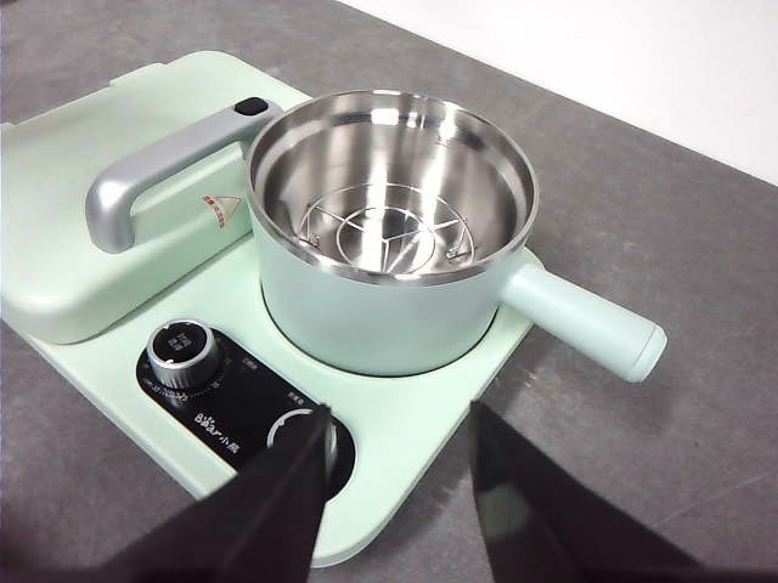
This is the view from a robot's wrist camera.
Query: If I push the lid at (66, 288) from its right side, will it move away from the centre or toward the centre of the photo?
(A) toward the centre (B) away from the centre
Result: B
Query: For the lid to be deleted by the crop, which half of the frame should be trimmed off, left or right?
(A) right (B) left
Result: B
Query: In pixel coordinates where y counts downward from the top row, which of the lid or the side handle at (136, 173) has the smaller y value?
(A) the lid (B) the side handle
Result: B
